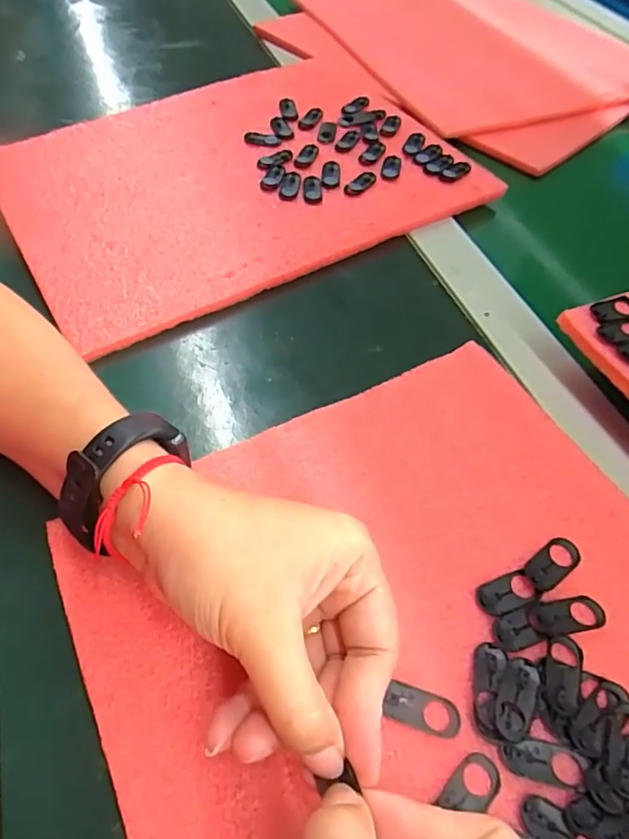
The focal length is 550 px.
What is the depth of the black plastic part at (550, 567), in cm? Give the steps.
Endpoints: (530, 584), (574, 545)
Physical span ≈ 2.7 cm
Apparent span = √((574 - 530)² + (584 - 545)²) = 59 px
Depth = focal length · physical span / apparent span = 550 · 2.7 / 59 = 25.2 cm
